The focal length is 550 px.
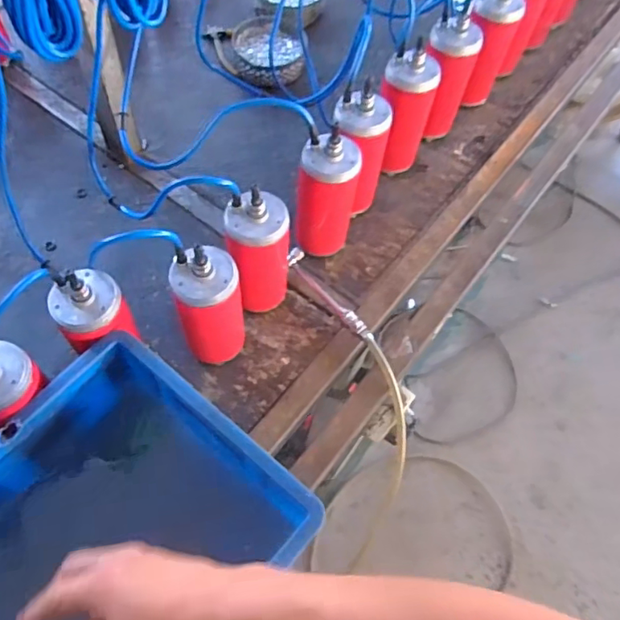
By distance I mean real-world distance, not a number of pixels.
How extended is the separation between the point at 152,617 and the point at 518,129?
92.3 centimetres

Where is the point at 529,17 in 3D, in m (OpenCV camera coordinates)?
(0.354, -0.477, 0.940)

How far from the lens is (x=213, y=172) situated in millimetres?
887

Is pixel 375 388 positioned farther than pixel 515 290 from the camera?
No

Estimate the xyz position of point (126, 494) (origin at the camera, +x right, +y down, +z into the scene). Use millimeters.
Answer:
(-250, 251, 714)

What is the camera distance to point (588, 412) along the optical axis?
5.029 feet

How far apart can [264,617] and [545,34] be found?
1067mm

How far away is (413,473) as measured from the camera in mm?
1420

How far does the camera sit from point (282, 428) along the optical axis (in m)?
0.680

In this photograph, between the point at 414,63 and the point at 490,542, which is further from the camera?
the point at 490,542

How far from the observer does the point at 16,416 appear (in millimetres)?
524

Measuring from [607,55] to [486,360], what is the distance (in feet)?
2.606

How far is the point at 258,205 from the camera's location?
607 millimetres

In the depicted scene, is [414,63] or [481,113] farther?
[481,113]

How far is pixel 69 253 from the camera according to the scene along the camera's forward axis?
2.571 ft

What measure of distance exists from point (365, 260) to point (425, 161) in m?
0.218

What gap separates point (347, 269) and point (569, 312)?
1.117 metres

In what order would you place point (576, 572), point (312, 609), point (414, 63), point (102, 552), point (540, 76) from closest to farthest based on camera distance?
1. point (312, 609)
2. point (102, 552)
3. point (414, 63)
4. point (540, 76)
5. point (576, 572)

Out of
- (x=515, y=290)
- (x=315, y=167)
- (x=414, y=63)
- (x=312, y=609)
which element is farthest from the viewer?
(x=515, y=290)

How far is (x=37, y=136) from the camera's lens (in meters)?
0.870

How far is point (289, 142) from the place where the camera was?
2.922 feet

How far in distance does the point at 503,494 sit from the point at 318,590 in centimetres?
119.0

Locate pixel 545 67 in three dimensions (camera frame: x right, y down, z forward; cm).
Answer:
(42.2, -43.7, 104.1)
